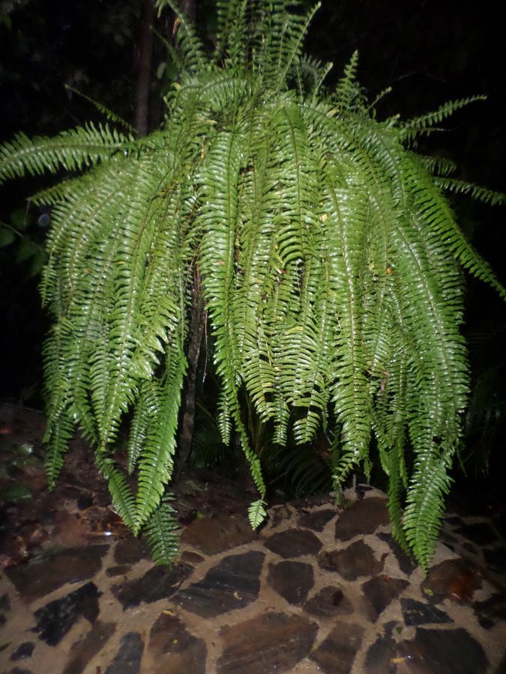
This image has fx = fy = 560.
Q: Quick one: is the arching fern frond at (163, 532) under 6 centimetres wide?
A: no
